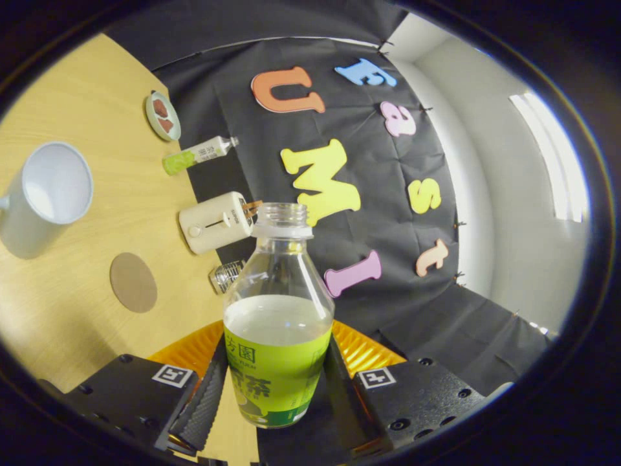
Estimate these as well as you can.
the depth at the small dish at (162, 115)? 15.2 inches
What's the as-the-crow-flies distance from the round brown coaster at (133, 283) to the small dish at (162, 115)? 20.8 inches
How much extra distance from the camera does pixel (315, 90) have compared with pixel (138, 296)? 18.9 inches
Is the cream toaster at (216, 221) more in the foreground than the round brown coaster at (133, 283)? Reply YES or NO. NO
